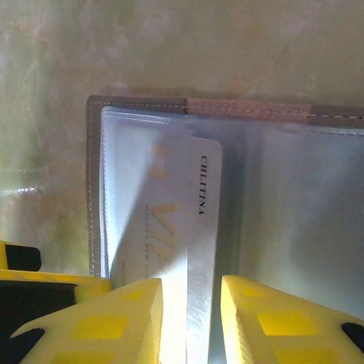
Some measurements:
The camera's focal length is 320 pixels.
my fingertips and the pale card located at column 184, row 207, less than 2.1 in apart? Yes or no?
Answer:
yes
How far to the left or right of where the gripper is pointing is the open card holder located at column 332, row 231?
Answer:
From here, 37 mm to the right.
